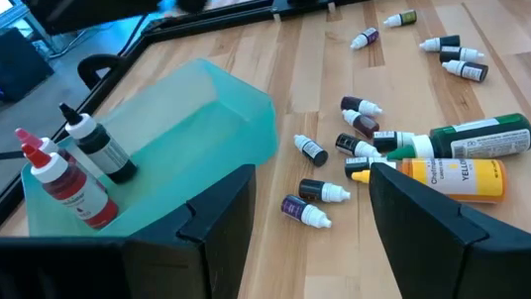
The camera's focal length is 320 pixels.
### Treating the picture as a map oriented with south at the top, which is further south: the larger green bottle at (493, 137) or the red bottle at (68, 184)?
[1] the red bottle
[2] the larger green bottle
2

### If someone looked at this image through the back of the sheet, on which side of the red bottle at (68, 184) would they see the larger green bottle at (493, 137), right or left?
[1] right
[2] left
2

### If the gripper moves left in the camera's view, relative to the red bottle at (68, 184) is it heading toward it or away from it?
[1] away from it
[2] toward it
2

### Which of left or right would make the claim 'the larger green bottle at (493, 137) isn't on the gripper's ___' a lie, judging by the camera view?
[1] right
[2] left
1

